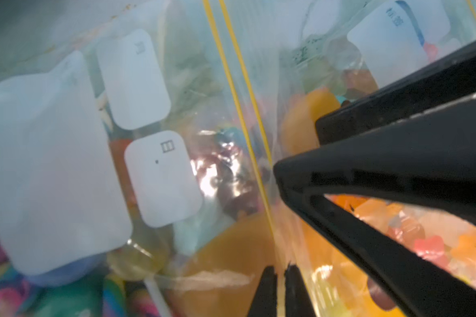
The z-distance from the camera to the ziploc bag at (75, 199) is 8.1 centimetres.
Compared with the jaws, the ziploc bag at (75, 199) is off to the left.
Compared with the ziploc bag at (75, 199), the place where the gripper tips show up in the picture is lower.
